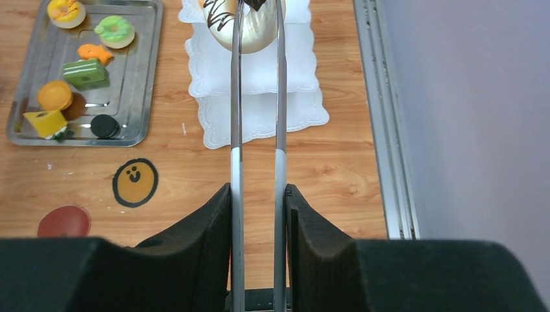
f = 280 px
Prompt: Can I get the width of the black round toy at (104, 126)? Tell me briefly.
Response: Probably around 5.3 centimeters.

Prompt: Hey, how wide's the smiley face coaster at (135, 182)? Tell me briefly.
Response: About 8.6 centimeters across.

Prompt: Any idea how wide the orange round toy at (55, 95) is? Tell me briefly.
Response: roughly 6.2 centimeters

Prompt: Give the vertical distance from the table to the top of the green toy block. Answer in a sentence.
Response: It reaches 3.3 centimeters.

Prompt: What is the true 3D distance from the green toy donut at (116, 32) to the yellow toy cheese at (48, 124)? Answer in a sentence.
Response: My estimate is 22.4 centimeters.

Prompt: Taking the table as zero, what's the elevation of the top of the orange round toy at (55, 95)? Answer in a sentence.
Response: Its top is 3.3 centimeters up.

